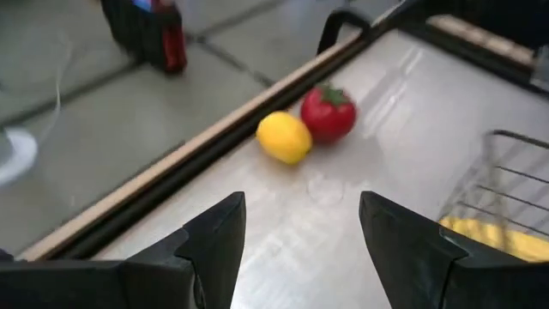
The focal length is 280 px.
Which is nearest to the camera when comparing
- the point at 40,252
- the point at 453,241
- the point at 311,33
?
the point at 453,241

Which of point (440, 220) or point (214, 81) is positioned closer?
point (440, 220)

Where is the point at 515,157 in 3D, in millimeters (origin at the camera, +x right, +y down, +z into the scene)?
(345, 0, 399)

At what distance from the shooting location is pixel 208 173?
1.027ft

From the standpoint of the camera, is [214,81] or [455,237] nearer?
[455,237]

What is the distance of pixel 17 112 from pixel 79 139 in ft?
1.203

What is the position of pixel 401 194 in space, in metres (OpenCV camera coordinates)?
(0.148, 0.044, 0.332)

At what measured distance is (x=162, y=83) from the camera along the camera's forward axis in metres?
1.636

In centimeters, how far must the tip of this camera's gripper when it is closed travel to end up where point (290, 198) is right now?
20.1

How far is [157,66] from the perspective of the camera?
5.396 feet

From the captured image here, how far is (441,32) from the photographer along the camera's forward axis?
0.595 meters

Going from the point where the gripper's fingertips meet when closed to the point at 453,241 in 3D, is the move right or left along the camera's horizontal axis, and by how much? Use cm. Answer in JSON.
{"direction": "right", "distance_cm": 3.2}

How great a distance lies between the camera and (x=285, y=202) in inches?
12.00

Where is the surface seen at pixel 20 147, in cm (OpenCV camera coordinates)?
(-114.0, -4.5, 121.8)

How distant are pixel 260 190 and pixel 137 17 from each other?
156.8 cm

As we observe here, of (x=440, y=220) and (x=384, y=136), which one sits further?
(x=384, y=136)

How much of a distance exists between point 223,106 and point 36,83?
39.85 inches

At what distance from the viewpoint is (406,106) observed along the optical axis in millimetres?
440

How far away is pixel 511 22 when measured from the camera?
46.61 inches

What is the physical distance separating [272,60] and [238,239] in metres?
1.974

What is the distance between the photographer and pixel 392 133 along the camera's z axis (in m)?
0.396

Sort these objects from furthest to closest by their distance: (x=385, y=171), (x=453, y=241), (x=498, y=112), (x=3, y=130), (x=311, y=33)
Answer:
(x=311, y=33) → (x=3, y=130) → (x=498, y=112) → (x=385, y=171) → (x=453, y=241)

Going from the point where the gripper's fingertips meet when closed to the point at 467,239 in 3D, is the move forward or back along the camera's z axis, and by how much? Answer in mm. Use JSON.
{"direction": "back", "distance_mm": 42}

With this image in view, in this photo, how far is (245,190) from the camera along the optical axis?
308mm

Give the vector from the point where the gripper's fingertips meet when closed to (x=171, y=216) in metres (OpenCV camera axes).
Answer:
(-0.116, 0.040, 0.167)

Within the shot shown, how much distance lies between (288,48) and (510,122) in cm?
180.2

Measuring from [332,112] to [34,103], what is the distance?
1719mm
